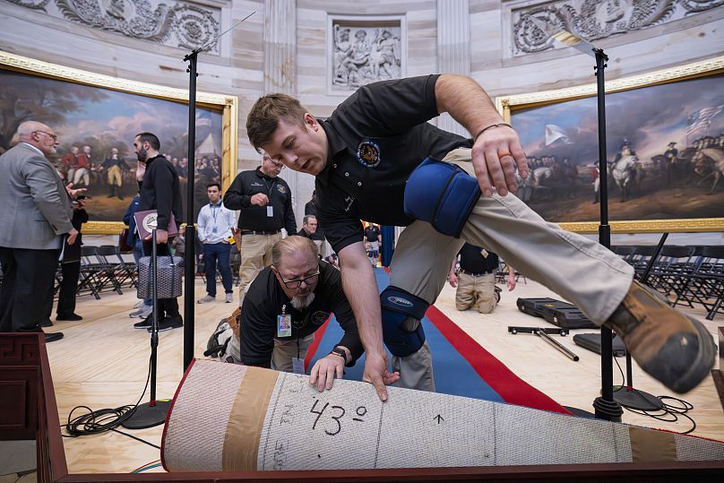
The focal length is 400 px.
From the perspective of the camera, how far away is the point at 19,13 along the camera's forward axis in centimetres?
719

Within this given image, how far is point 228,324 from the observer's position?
2.50m

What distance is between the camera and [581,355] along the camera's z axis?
275 cm

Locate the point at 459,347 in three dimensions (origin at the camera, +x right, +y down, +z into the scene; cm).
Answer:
(70, 76, 289)

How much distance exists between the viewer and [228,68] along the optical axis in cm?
930

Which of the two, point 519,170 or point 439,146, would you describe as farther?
point 439,146

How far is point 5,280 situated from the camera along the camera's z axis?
3.07 metres

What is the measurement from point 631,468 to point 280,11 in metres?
11.0

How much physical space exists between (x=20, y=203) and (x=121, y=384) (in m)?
1.83

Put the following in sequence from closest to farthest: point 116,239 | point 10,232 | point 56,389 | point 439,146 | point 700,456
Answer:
1. point 700,456
2. point 439,146
3. point 56,389
4. point 10,232
5. point 116,239

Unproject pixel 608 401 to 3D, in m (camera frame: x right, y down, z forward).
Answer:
(0.97, 0.63, 1.57)

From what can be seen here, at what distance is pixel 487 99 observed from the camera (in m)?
0.99

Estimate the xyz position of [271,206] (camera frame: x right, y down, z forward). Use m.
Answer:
(-0.89, -0.34, 3.92)

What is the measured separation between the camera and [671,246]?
18.9 ft

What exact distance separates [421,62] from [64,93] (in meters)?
7.76

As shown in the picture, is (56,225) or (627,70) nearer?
(56,225)

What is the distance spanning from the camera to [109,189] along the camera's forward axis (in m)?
8.05

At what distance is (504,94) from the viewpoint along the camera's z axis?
9406 millimetres

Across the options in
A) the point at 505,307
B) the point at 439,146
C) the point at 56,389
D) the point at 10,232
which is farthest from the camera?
the point at 505,307

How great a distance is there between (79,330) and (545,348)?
12.8 feet

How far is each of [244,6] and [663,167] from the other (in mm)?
9847

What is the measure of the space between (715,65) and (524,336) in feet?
24.5

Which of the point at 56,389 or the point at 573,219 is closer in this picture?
the point at 56,389
